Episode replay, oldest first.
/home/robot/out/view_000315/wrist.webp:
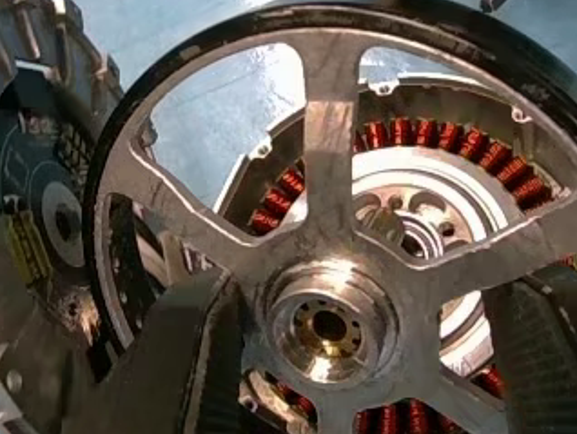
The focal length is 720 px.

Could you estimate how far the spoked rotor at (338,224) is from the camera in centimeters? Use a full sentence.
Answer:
The z-distance from the camera to the spoked rotor at (338,224) is 9.6 centimetres.
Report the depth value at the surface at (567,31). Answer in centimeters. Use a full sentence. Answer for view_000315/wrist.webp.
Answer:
The surface at (567,31) appears at a camera distance of 20.6 centimetres.
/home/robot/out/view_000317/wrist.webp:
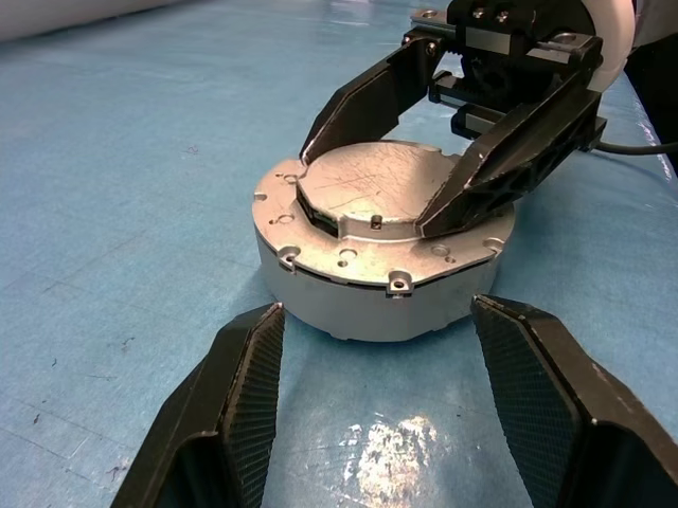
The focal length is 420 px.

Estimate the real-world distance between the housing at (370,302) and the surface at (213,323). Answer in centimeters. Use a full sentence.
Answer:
Going straight from the housing at (370,302) to the surface at (213,323) covers 6.7 centimetres.
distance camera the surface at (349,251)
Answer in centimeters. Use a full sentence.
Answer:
From the lens, the surface at (349,251) is about 12.8 centimetres away.
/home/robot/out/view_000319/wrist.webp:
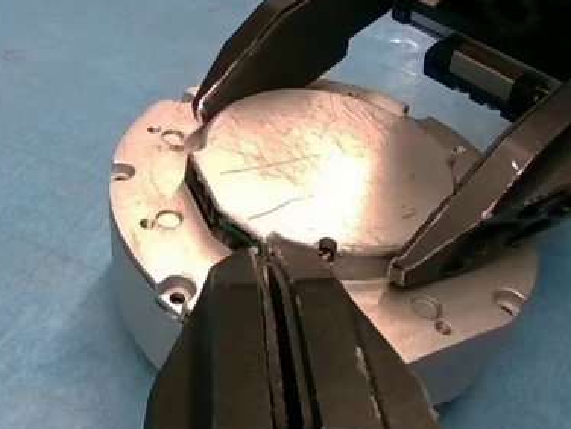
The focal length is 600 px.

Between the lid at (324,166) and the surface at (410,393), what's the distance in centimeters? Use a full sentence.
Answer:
The distance of the lid at (324,166) from the surface at (410,393) is about 6.9 centimetres.
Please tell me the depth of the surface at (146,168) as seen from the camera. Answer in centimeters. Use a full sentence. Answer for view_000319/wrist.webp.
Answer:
The depth of the surface at (146,168) is 12.9 centimetres.
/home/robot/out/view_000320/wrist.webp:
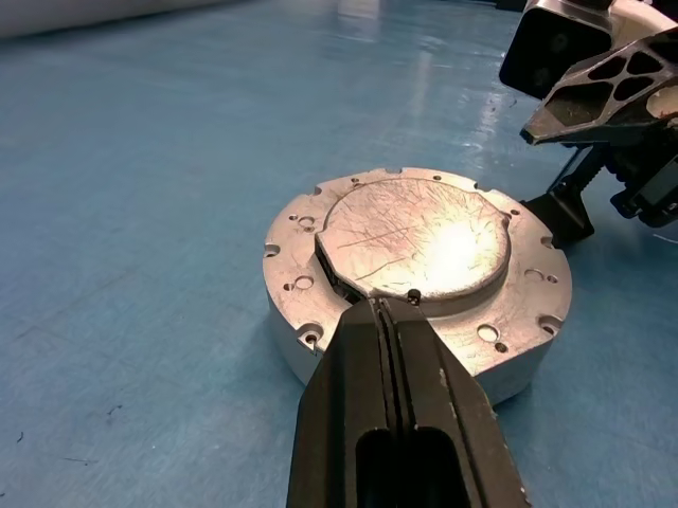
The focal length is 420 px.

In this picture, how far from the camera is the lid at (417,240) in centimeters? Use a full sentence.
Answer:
The photo places the lid at (417,240) at a depth of 12.6 centimetres.
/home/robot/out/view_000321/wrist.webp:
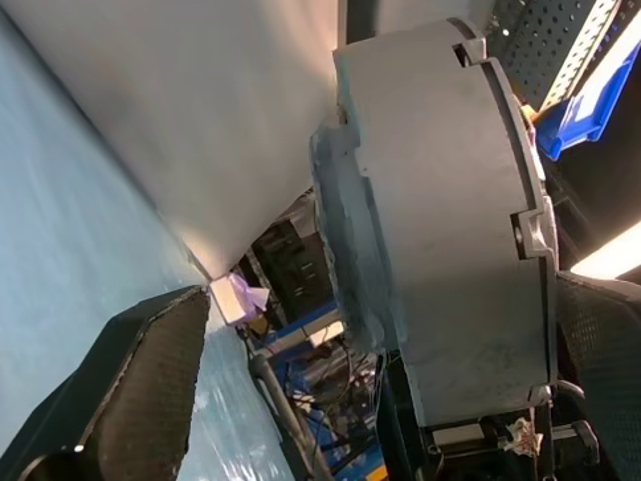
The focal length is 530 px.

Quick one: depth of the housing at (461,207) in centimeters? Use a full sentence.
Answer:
Seen from the camera, the housing at (461,207) lies at a depth of 9.5 centimetres.
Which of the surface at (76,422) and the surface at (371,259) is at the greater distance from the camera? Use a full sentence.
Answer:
Ranking the surface at (76,422) and the surface at (371,259) by depth, the farther comes out as the surface at (371,259).
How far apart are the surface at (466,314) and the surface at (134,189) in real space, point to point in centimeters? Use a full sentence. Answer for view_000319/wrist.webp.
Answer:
The distance from the surface at (466,314) to the surface at (134,189) is 6.9 centimetres.
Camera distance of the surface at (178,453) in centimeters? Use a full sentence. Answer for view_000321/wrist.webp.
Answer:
The camera is separated from the surface at (178,453) by 9.1 centimetres.
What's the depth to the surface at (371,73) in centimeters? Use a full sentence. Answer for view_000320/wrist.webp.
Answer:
The scene depth at the surface at (371,73) is 41.9 centimetres.
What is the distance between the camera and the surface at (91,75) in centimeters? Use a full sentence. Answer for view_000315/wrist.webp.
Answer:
The surface at (91,75) appears at a camera distance of 14.5 centimetres.
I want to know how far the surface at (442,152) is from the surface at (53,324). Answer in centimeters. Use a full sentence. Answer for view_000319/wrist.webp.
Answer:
The surface at (442,152) and the surface at (53,324) are 10.1 centimetres apart.
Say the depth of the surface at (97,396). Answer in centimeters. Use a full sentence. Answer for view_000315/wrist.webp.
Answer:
From the lens, the surface at (97,396) is about 8.0 centimetres away.
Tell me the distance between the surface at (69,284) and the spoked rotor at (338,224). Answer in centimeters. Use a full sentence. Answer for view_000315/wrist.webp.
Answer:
The segment joining the surface at (69,284) and the spoked rotor at (338,224) has a length of 4.9 centimetres.
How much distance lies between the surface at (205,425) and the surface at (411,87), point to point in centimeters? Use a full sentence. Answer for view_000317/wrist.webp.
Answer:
Going straight from the surface at (205,425) to the surface at (411,87) covers 15.8 centimetres.
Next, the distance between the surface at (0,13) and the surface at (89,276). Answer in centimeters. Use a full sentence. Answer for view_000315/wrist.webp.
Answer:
A string stretched from the surface at (0,13) to the surface at (89,276) would measure 4.7 centimetres.
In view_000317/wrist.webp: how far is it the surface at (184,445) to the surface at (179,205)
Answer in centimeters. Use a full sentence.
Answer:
The distance from the surface at (184,445) to the surface at (179,205) is 17.2 centimetres.
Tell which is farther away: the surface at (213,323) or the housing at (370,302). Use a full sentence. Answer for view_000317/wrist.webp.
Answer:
In terms of distance to the camera, between the surface at (213,323) and the housing at (370,302) the larger belongs to the surface at (213,323).
